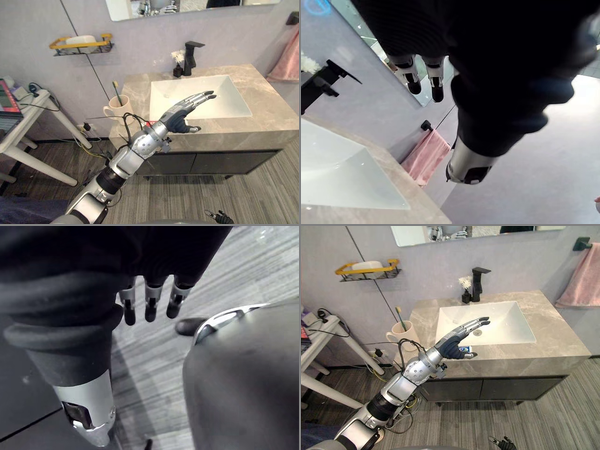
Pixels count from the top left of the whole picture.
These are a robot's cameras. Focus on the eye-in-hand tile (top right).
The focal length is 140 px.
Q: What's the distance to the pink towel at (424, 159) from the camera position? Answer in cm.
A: 88.6 cm
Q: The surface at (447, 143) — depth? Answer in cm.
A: 100.3 cm
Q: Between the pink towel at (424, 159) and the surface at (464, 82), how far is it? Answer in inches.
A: 35.1 in
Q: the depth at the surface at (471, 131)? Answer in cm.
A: 7.6 cm
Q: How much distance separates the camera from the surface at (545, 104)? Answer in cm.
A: 6.3 cm
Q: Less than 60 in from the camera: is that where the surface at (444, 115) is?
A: yes
